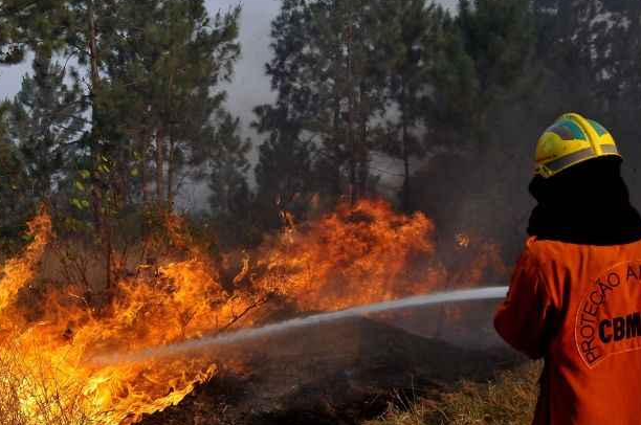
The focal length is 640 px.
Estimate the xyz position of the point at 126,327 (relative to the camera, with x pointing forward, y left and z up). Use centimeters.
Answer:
(761, 234, -138)

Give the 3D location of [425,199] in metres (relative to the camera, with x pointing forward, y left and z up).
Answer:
(21.10, -3.40, 0.41)

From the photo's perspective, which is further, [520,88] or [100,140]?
[520,88]

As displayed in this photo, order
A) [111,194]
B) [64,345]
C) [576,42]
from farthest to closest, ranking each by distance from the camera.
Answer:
[576,42]
[111,194]
[64,345]

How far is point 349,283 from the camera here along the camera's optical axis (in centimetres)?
1540

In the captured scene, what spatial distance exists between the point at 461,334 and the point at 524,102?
1115 centimetres

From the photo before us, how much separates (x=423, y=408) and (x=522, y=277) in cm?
406

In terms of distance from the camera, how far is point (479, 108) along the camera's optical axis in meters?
19.6

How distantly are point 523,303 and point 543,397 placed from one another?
0.37 metres

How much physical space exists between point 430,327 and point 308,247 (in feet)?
14.1

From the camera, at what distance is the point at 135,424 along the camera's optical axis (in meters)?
5.72

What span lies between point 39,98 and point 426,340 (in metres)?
22.4

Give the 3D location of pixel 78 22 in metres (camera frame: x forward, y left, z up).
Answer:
(17.32, 6.57, 5.15)

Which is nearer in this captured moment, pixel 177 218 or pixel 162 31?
pixel 177 218

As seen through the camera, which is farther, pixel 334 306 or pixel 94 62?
pixel 94 62

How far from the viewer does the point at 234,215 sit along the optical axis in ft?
77.8

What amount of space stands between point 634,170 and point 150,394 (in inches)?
820

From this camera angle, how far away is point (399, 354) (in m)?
7.60

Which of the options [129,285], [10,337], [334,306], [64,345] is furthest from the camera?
[334,306]

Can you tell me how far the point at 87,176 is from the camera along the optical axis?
27.2 ft

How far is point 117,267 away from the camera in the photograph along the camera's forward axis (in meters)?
10.9

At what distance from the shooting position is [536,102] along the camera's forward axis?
2092 cm

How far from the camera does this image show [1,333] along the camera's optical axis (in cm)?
584
